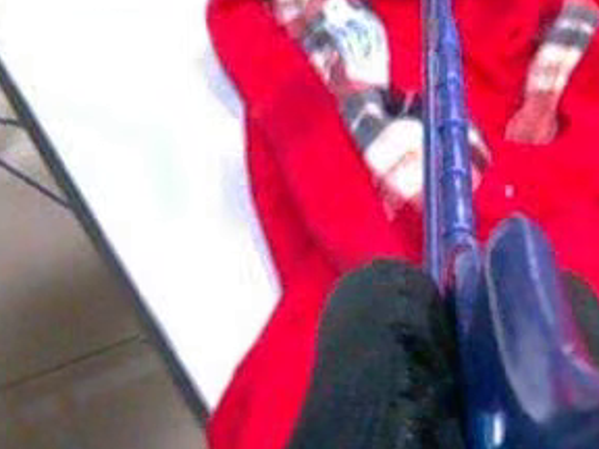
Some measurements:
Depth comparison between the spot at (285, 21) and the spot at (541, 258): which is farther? The spot at (285, 21)
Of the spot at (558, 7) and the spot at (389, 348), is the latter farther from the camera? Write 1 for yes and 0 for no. 0
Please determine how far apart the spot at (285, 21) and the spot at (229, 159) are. 0.055 m
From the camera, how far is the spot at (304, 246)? 0.263 m
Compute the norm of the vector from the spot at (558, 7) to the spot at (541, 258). 0.274 m
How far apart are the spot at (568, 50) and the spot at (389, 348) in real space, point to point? 0.261 m
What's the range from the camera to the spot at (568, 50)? 0.303 m
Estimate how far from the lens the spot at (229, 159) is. 0.303 m
